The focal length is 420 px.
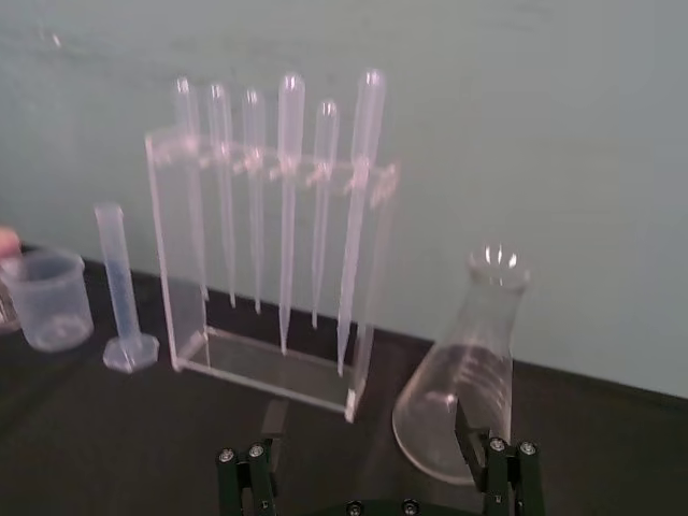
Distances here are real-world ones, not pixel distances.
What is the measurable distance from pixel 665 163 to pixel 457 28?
29.7cm

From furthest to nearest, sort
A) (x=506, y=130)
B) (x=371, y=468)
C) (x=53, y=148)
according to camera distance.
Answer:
(x=53, y=148) → (x=506, y=130) → (x=371, y=468)

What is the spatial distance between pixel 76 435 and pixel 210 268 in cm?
51.7

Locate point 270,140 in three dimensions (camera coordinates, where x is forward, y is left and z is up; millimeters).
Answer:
(634, 117, 187)

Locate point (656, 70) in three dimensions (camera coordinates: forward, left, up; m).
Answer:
(0.465, -0.341, 0.216)

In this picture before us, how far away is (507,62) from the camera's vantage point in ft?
1.65

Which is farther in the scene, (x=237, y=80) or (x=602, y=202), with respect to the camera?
(x=237, y=80)

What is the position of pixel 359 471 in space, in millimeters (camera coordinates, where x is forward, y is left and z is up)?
(285, -8, -140)

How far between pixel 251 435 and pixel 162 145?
0.21m

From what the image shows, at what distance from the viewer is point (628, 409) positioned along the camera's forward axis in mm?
357

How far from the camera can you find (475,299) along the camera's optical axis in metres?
0.25

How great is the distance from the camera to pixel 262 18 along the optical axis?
55.9 cm

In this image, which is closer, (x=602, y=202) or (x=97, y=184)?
(x=602, y=202)

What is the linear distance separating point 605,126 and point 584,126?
2.3cm

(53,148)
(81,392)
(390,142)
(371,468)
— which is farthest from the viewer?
(53,148)

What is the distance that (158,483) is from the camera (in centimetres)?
26.5

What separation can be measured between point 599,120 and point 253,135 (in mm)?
443

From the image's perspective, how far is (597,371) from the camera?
2.133 feet

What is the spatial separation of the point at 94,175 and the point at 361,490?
74.0 cm

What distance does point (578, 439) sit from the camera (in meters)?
0.33

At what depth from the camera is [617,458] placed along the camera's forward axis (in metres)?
0.31

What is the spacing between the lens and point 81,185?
775mm

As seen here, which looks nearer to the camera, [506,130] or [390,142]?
[506,130]
